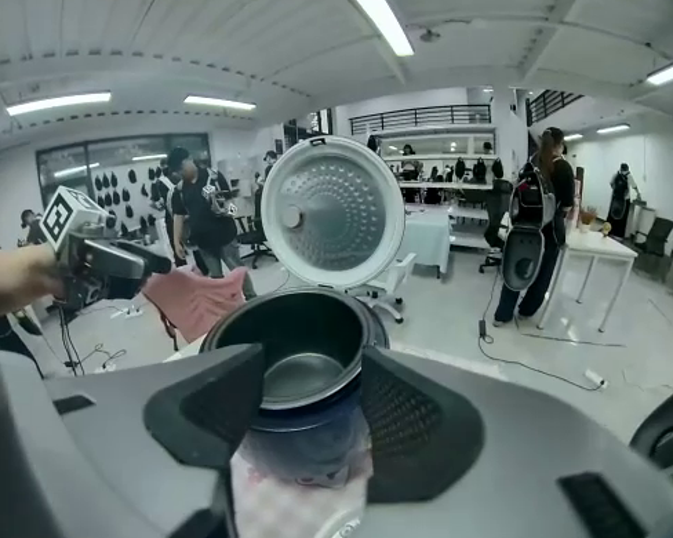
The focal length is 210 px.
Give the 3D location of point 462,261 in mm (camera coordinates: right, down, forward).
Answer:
(1718, -76, 2645)

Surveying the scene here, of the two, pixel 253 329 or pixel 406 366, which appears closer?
pixel 406 366

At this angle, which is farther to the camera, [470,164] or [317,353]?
[470,164]

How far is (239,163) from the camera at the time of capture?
3746 mm

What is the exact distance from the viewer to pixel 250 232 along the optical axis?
118.81 inches

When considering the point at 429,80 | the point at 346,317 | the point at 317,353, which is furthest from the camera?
the point at 429,80

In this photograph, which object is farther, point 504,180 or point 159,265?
point 504,180

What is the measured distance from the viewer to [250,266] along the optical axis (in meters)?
2.904

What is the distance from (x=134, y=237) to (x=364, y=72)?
5061 millimetres

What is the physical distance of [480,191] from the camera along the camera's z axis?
2.550m

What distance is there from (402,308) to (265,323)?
173.1 centimetres

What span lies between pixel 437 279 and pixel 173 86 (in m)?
4.463

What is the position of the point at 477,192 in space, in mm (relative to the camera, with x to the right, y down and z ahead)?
(2059, -1048, 2603)

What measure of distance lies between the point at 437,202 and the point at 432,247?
4.784 ft

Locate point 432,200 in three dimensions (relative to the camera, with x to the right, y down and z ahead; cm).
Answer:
(159.7, -109.3, 318.9)

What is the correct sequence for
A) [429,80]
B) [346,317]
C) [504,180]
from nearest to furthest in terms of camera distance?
[346,317] < [504,180] < [429,80]

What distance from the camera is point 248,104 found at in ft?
8.275

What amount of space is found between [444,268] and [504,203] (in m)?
1.123

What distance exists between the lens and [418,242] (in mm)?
2193

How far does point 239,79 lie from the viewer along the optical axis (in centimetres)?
214.6

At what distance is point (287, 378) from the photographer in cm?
36.1

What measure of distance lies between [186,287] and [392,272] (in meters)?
1.329

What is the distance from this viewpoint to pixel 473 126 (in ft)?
7.578
